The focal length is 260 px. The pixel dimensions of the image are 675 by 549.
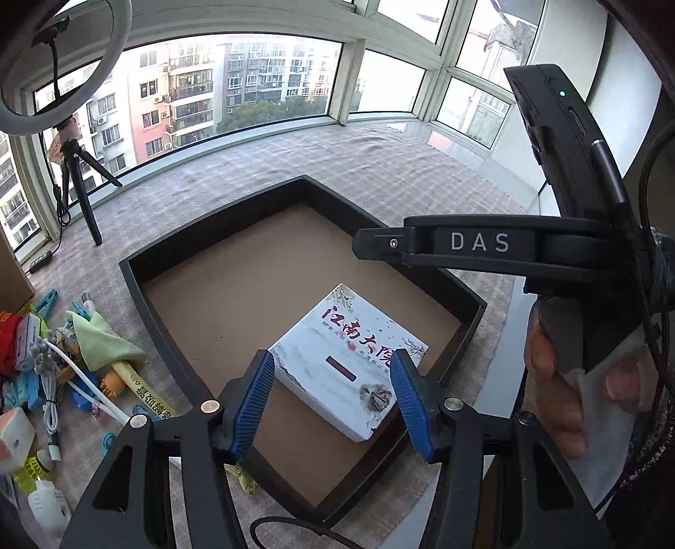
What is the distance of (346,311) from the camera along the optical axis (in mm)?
264

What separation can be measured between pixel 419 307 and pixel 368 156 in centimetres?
46.9

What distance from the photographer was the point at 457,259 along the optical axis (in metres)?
0.090

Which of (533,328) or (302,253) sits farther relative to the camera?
(302,253)

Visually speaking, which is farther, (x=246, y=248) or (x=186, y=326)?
(x=246, y=248)

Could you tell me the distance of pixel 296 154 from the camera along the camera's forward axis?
557 mm

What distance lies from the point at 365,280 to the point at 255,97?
57.5cm

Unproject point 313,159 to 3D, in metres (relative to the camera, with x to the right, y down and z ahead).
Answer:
(-0.047, -0.294, 0.551)

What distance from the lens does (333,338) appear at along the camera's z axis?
0.797 ft

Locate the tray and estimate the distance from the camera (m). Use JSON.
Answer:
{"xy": [202, 247], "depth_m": 0.324}

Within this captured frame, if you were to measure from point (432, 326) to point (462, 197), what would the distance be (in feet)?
1.472

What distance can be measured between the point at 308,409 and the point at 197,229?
25.9 cm

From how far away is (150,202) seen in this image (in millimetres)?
374

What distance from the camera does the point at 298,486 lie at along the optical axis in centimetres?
18.2

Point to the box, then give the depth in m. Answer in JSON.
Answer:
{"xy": [351, 362], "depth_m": 0.230}

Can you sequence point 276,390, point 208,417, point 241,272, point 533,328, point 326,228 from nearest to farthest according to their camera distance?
point 208,417
point 533,328
point 276,390
point 241,272
point 326,228

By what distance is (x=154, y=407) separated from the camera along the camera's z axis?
0.179 metres

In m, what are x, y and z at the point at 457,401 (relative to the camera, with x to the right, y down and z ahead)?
(0.042, 0.039, 0.075)

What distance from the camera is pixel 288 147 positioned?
0.577m
